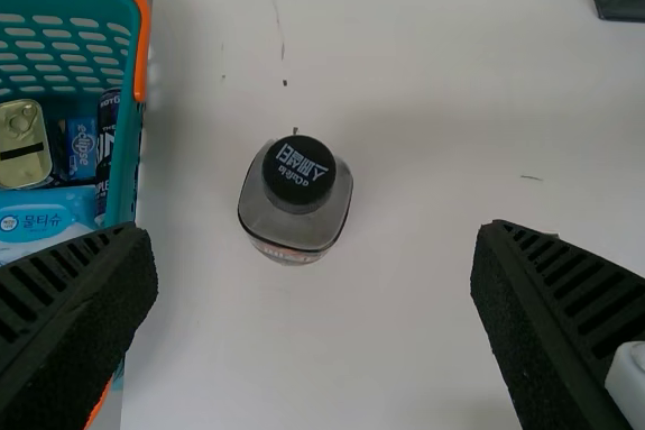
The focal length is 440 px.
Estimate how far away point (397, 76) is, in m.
0.441
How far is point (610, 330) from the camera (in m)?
0.073
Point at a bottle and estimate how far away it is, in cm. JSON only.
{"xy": [293, 208], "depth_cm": 22.1}
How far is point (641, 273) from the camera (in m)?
0.417
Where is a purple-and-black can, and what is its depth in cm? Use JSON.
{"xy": [109, 106], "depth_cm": 48.0}
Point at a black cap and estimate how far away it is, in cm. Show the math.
Position in the image: (297, 165)
Endpoints: (283, 210), (311, 137)
Apparent span = √((311 − 283)² + (210 − 137)²) = 78 px
Real span ≈ 4.1 cm
Depth = focal length × real span ÷ apparent span = 440 × 4.1 ÷ 78 = 23.1 cm
